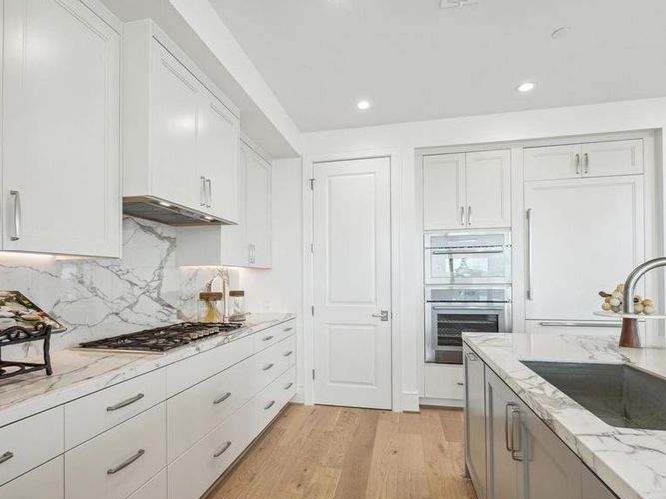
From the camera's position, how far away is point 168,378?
1616 mm

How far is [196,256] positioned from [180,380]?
1253 mm

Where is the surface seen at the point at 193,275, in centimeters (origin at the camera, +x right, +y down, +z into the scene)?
(-113, 22, 295)

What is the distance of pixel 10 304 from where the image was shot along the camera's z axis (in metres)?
1.34

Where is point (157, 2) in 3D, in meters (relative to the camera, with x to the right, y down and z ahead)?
(-0.80, -1.11, 1.71)

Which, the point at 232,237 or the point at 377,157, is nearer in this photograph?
the point at 232,237

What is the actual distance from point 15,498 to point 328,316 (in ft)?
9.35

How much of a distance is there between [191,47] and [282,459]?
260 cm

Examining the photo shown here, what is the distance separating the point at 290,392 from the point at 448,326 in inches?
64.1

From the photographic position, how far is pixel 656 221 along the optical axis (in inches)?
133

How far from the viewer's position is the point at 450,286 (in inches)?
143

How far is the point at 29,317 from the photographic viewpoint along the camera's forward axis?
1332 mm

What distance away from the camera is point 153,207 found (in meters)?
2.09

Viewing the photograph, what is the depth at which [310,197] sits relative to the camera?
149 inches

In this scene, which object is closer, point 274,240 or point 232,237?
point 232,237

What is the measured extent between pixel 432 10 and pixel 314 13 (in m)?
0.67

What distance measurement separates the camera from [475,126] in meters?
3.58

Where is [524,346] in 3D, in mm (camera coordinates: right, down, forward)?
(953, 493, 1916)

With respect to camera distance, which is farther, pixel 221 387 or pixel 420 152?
pixel 420 152

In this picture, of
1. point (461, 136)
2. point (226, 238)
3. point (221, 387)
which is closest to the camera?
point (221, 387)

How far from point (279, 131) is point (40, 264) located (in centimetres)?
211

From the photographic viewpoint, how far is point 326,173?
3806 millimetres

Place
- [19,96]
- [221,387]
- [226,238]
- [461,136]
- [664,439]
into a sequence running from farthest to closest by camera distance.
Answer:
[461,136] → [226,238] → [221,387] → [19,96] → [664,439]
